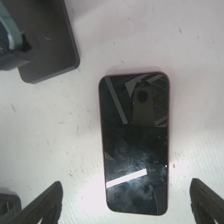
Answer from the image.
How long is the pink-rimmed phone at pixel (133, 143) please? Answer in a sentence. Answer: The span of the pink-rimmed phone at pixel (133, 143) along its longest direction is 5.7 inches.
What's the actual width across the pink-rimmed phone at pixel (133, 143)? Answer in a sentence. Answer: To grasp the pink-rimmed phone at pixel (133, 143), the gripper must open about 2.7 inches.
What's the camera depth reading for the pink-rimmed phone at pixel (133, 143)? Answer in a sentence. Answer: The camera is separated from the pink-rimmed phone at pixel (133, 143) by 5.2 inches.
